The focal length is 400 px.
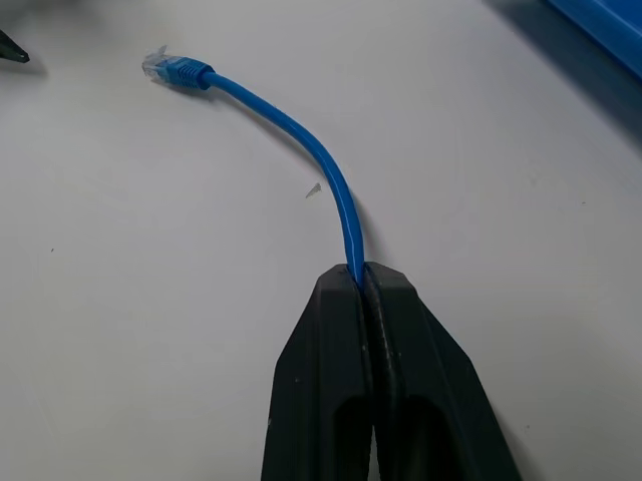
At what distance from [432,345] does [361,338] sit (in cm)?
1.2

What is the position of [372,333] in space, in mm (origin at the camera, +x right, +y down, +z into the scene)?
(11, 17, 74)

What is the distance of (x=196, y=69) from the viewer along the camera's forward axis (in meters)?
0.150

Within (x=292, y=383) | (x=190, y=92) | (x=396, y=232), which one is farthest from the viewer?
(x=190, y=92)

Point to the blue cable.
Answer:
[329,164]

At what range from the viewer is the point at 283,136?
5.56 inches

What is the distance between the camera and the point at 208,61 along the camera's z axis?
0.170m

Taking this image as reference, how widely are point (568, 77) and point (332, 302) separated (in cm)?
13.4

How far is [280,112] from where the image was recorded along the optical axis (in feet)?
0.438

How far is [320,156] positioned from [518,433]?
84 mm

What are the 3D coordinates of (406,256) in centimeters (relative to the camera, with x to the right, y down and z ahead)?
(2.6, 0.4, 11.4)

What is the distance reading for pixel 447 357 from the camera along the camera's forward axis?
2.60 inches

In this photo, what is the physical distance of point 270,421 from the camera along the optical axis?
0.195 ft

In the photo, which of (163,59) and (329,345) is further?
(163,59)

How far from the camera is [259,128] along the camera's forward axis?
5.73 inches

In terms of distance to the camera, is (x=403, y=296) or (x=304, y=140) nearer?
(x=403, y=296)

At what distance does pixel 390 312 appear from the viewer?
7.2cm
